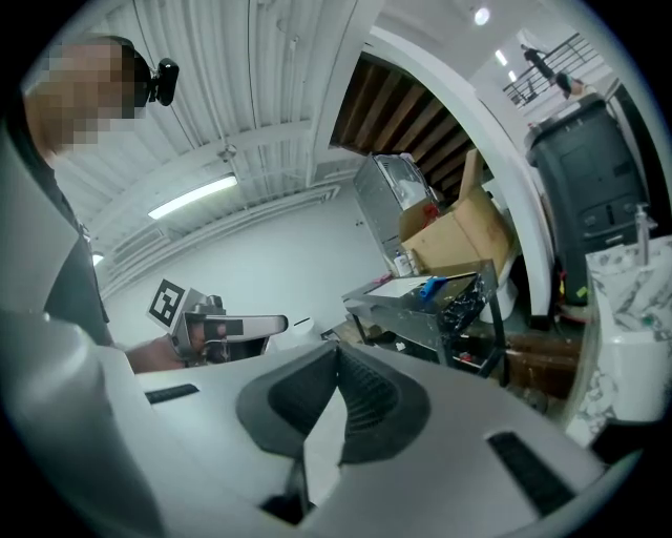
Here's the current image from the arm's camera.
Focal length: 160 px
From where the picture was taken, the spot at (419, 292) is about 0.66 m away.
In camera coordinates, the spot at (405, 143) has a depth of 1.73 m.
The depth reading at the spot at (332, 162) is 2.39 m.
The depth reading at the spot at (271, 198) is 2.77 m.
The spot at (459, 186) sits 2.15 m from the camera.
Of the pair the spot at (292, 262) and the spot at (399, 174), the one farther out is the spot at (292, 262).
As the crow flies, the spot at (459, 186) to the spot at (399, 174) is 1.77 m.
